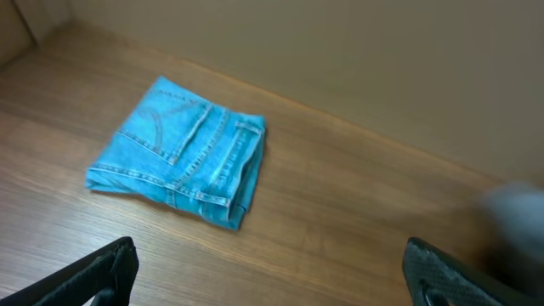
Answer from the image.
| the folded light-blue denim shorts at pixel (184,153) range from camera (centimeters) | 45 |
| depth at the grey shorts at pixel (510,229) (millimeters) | 592 |
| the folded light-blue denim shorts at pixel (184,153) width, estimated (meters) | 0.24 |
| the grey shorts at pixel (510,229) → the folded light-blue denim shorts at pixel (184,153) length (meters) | 0.70 |
